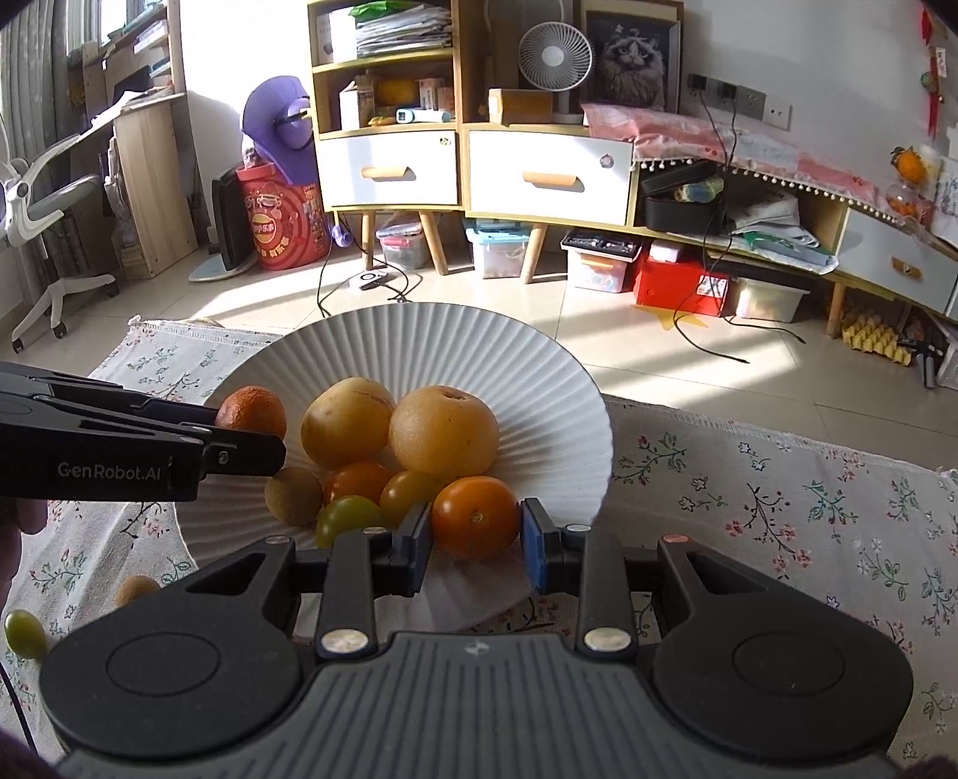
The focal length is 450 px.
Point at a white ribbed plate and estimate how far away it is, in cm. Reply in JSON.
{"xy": [418, 341], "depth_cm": 26.7}
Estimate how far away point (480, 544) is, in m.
0.134
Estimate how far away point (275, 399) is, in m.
0.191
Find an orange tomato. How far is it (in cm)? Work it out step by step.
Pixel: (475, 518)
Opposite edges: (473, 477), (477, 560)
Span in pixels = √((477 - 473)² + (560 - 477)²) = 83 px
Physical span ≈ 2.7 cm
Depth = focal length · physical span / span in pixels = 450 · 2.7 / 83 = 14.6 cm
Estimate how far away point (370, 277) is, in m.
1.118
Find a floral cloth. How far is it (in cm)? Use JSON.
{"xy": [778, 497], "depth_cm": 20.3}
